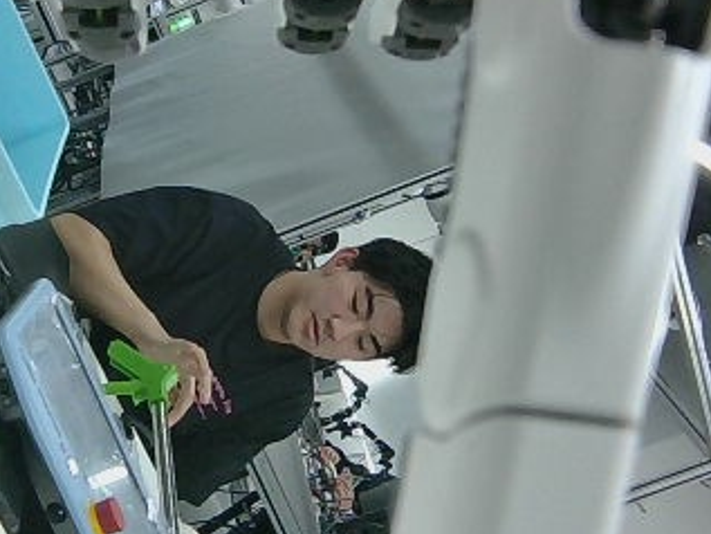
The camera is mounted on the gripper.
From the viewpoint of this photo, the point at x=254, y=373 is 1.586m away.
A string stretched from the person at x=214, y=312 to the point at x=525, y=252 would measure 1.494m.
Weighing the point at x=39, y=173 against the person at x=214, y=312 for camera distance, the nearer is the point at x=39, y=173.
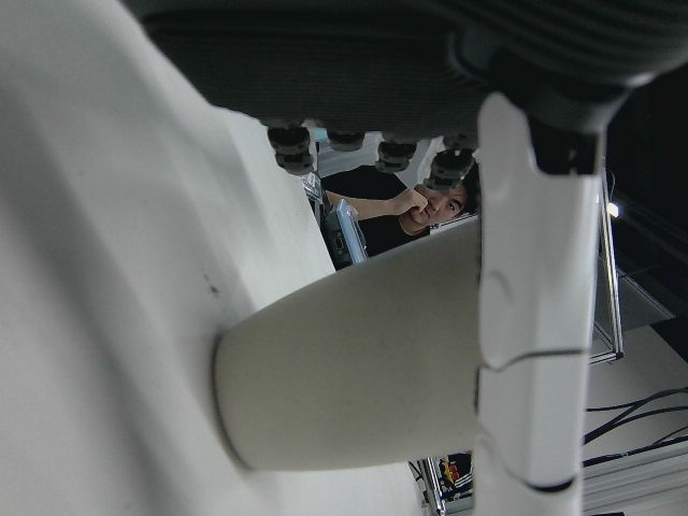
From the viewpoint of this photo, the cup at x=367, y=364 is 0.143m away.
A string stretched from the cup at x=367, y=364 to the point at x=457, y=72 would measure 0.089m.
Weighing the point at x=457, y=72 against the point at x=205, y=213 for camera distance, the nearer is the point at x=457, y=72.
